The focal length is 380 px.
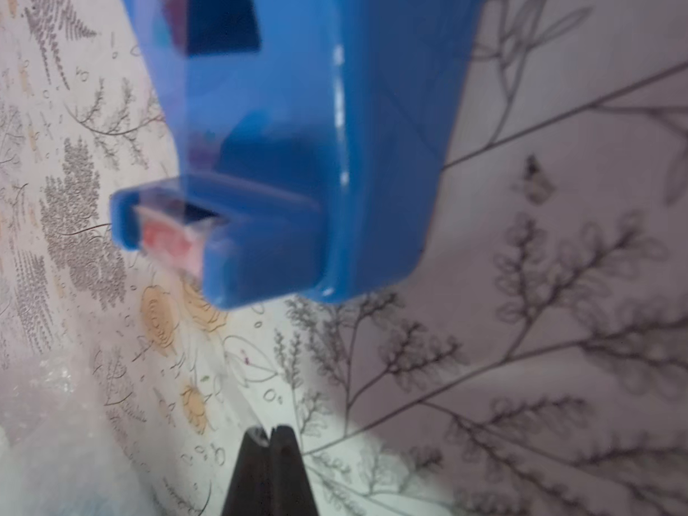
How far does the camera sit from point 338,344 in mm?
100

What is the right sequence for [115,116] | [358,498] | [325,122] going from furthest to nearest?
[115,116] > [358,498] > [325,122]

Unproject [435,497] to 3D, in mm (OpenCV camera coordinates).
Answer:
(19, 50, 93)

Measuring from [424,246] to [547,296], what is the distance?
2.1cm

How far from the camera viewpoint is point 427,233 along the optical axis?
0.080 meters

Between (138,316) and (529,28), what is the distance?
6.76 inches

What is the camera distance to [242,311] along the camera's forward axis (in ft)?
0.389

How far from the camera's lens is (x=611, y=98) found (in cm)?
6.2

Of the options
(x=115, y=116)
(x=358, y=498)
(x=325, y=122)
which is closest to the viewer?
(x=325, y=122)

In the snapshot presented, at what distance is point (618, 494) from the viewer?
7.3 centimetres

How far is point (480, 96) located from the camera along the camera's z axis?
7.0 cm

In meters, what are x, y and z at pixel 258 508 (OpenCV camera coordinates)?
(-0.016, 0.043, 0.069)

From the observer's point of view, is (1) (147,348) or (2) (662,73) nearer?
(2) (662,73)

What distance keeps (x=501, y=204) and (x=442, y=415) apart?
4.3 centimetres

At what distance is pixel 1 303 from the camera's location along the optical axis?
0.386m

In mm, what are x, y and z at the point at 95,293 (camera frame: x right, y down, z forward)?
(-142, 20, 194)

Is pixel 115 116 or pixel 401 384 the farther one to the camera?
pixel 115 116

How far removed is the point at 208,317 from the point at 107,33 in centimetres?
11.5

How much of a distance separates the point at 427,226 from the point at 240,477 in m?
0.060

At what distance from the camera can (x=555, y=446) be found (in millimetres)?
77

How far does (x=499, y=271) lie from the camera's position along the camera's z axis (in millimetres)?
75

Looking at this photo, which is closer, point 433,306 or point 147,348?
point 433,306

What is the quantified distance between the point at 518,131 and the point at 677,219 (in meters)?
0.023
